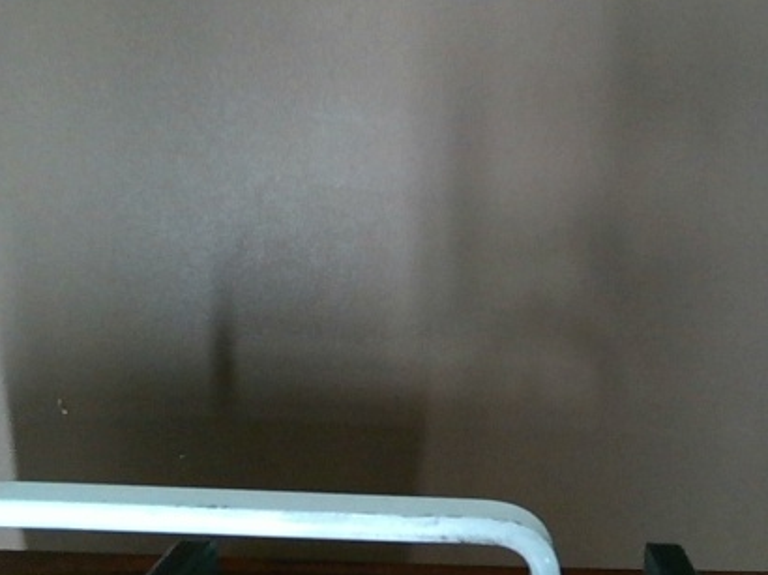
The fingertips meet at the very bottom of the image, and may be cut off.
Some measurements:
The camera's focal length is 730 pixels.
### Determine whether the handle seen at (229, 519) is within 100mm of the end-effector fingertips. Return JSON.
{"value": true}

